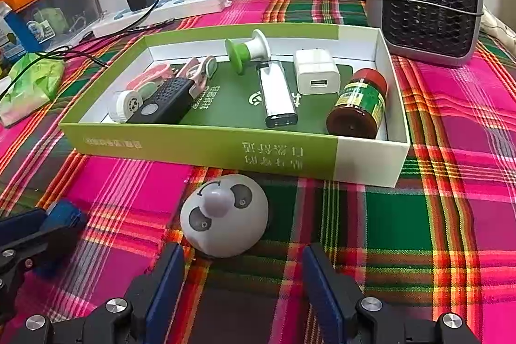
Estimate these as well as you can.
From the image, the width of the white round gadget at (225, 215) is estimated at 0.044 m.
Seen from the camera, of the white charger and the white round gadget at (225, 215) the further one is the white charger.
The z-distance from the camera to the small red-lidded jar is 0.146 m.
